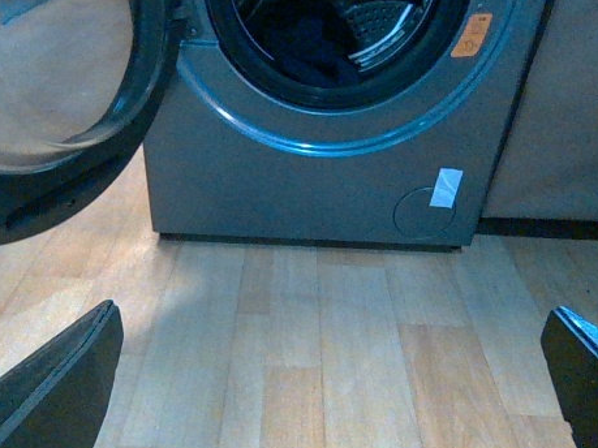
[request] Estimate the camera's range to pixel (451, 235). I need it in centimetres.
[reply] 102 centimetres
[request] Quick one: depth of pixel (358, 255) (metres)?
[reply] 1.04 metres
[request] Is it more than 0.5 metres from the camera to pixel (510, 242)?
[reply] yes
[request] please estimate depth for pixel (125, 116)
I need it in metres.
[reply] 0.70 metres
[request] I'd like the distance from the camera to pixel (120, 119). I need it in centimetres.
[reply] 69 centimetres
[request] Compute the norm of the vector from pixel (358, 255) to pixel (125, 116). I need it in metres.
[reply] 0.54 metres
